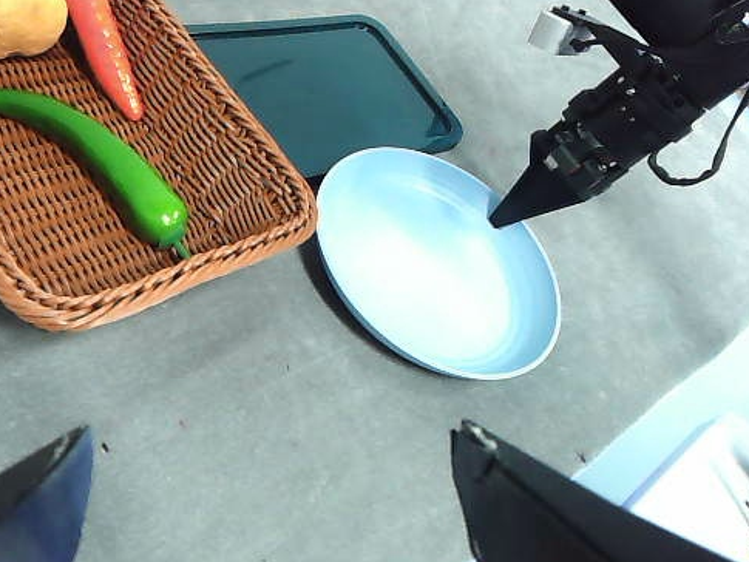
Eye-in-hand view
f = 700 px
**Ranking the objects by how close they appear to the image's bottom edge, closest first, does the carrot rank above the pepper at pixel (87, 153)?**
No

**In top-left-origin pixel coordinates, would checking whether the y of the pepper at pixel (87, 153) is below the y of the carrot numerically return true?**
No

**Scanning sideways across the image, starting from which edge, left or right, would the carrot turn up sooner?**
Left

